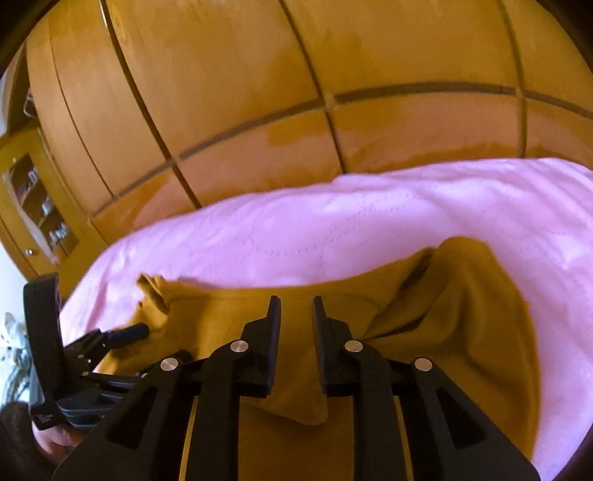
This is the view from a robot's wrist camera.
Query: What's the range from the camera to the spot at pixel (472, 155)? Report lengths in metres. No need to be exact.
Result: 0.29 metres
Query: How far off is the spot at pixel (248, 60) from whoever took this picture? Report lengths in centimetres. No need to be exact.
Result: 27 centimetres
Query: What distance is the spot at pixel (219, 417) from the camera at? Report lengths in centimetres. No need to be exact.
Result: 4 centimetres
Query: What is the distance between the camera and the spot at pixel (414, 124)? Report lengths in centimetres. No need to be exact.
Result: 30 centimetres
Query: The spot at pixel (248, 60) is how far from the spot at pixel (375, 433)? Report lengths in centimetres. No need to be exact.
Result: 43 centimetres
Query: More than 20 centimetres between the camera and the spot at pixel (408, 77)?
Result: yes
